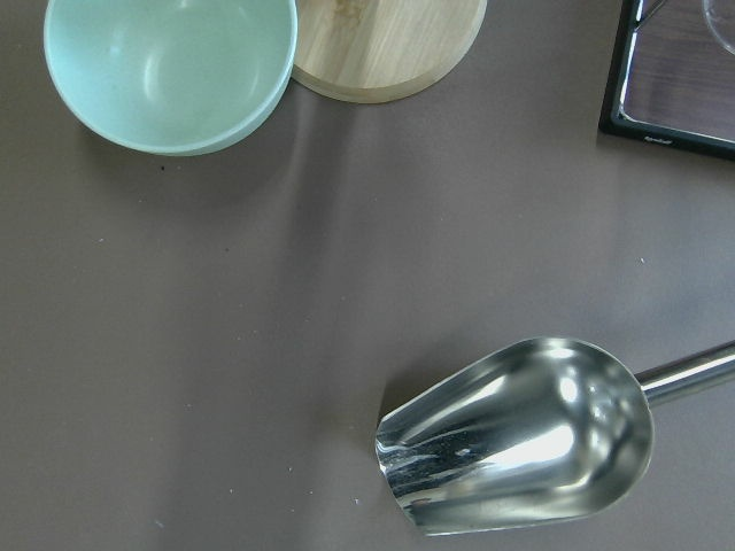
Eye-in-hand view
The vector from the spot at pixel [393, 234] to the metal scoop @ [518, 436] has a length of 13.7 centimetres.
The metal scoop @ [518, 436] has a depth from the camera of 29.7 centimetres.
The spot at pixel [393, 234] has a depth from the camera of 32.7 centimetres.
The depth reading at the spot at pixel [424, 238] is 32.7 centimetres.
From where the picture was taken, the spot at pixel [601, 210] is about 32.6 centimetres away.
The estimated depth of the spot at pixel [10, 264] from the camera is 32.9 centimetres.
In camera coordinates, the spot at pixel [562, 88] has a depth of 33.2 centimetres.
